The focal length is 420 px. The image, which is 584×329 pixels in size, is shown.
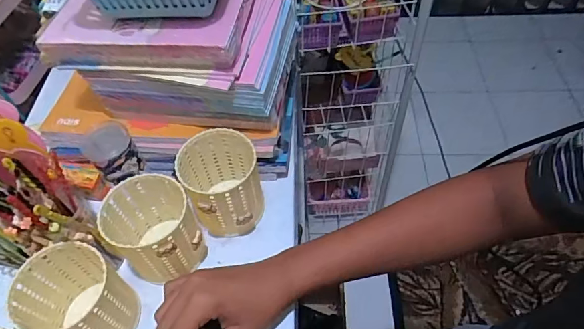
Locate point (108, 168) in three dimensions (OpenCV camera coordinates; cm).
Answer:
(-19.4, 0.5, 44.4)

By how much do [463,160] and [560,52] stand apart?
91.9 centimetres

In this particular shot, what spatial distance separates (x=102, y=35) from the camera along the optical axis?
0.43m

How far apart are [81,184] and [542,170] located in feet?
1.67

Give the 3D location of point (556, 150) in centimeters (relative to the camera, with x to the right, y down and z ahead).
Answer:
(24.6, -1.3, 39.0)

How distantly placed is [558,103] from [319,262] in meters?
2.21

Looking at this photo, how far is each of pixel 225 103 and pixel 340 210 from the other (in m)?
1.20

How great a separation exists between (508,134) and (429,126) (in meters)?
0.59

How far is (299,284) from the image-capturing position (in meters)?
0.42

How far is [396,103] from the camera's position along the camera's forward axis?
44.88 inches

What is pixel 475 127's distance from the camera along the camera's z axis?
2.12m

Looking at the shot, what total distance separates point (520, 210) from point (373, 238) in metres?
0.15

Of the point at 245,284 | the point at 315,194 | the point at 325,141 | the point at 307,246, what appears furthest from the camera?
the point at 315,194

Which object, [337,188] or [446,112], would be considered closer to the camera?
[337,188]

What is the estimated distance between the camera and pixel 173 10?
419 mm

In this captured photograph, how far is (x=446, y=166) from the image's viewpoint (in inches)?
77.51

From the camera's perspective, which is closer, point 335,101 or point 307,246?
point 307,246

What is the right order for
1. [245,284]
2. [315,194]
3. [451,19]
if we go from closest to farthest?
[245,284], [315,194], [451,19]

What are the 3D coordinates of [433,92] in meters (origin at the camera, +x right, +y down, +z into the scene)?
(0.709, -0.359, 2.098)

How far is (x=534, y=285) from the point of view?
1464mm

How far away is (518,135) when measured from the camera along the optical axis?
2142 mm

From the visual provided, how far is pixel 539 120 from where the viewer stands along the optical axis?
2.14 meters

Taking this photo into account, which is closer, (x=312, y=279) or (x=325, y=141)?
(x=312, y=279)
